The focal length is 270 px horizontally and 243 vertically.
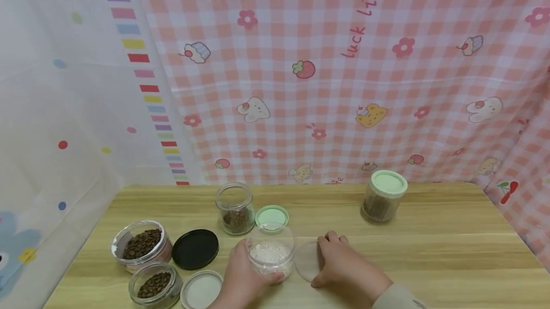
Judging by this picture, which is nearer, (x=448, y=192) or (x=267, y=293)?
(x=267, y=293)

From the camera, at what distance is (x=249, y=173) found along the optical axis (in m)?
0.732

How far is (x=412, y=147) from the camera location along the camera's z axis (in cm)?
65.0

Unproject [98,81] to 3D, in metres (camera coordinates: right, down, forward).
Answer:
(-0.341, -0.158, 0.541)

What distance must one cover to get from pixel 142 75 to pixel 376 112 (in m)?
0.476

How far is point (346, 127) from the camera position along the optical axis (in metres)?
0.611

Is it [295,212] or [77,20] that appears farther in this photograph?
[295,212]

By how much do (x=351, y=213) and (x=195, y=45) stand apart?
1.782ft

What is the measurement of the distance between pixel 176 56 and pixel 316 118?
0.309 m

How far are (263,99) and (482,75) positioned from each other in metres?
0.442

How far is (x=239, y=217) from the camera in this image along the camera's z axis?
64.8cm

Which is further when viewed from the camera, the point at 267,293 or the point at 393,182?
the point at 393,182

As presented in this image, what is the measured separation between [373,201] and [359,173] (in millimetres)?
138

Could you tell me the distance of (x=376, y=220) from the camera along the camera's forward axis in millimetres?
625

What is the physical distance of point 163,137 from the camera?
648 mm

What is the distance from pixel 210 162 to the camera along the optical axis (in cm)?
70.9

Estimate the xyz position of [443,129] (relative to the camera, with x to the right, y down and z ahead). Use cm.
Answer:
(40.3, -6.7, 61.7)

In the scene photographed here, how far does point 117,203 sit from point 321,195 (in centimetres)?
53.1

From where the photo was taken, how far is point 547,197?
0.532 meters

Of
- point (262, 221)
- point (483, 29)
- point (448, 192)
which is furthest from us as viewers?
point (448, 192)

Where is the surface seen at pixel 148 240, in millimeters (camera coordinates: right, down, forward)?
(-271, 206, 608)

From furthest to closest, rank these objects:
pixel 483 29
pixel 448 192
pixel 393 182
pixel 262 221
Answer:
pixel 448 192
pixel 262 221
pixel 393 182
pixel 483 29

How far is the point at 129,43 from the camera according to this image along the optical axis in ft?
1.590
